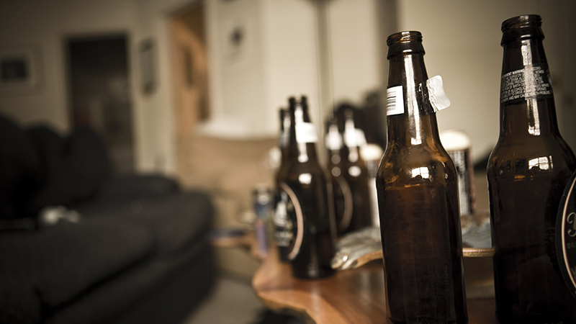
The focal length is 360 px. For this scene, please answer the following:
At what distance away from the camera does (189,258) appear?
1.79 meters

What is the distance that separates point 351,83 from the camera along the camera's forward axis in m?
2.69

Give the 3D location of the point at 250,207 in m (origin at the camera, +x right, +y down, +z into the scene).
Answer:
(-0.23, 0.28, 2.23)

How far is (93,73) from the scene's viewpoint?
174 inches

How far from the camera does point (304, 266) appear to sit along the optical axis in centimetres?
64

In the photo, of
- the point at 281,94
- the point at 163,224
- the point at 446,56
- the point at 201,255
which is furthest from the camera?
the point at 281,94

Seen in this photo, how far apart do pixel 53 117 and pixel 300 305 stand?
472 centimetres

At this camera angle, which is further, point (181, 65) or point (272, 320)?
point (181, 65)

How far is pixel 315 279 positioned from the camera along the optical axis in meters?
0.64

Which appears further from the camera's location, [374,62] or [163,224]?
[374,62]

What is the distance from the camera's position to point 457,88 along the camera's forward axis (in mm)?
956

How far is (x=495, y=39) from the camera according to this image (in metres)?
0.79

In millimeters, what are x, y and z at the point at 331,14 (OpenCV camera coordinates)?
(342, -1162, 2834)

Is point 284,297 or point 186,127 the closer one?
point 284,297

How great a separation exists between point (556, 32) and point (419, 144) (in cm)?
95

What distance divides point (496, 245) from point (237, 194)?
1.96 m

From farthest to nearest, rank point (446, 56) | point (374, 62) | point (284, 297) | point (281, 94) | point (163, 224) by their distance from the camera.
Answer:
point (281, 94)
point (374, 62)
point (163, 224)
point (446, 56)
point (284, 297)

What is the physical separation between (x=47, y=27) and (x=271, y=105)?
10.4 ft

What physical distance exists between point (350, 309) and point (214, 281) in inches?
73.8

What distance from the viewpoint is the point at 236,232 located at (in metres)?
1.69

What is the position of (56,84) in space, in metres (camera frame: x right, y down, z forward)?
(-2.72, -0.91, 4.23)

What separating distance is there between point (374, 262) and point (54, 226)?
3.64 feet

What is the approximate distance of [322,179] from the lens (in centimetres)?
66
